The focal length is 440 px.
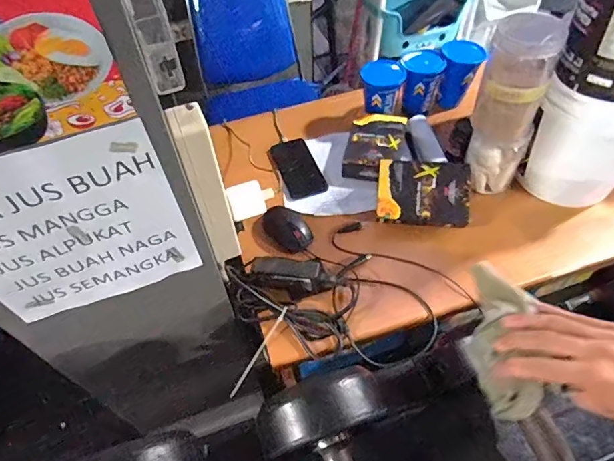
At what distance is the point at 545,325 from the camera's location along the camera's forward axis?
423 millimetres

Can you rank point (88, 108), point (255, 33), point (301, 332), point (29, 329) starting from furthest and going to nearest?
point (255, 33) → point (301, 332) → point (29, 329) → point (88, 108)

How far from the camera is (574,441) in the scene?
1.685ft

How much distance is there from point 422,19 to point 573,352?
1812 mm

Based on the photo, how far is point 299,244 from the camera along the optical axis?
0.75 m

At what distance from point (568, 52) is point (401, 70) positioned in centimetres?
31.0

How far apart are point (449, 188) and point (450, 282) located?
15.8cm

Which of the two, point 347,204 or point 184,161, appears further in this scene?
point 347,204

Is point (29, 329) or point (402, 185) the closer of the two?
point (29, 329)

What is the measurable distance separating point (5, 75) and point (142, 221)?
184 millimetres

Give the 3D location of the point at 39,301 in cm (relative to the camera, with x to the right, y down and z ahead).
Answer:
(-29.8, 7.9, 47.6)

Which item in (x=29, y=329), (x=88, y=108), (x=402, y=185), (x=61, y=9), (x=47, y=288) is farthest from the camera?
(x=402, y=185)

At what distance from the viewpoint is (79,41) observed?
29.4cm

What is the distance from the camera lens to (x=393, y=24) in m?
1.72

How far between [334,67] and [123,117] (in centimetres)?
192.9

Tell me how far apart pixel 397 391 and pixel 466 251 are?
0.884 feet

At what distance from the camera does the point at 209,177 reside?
535mm

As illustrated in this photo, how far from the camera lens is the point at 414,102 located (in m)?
0.95

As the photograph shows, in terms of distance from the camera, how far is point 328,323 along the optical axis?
657 mm

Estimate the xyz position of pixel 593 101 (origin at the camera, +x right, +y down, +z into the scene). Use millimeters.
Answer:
(403, -182, 639)

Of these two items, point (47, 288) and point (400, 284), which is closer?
point (47, 288)

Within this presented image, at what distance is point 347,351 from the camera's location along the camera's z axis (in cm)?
63.6

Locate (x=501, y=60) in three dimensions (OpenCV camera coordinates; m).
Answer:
(0.278, -0.243, 0.643)
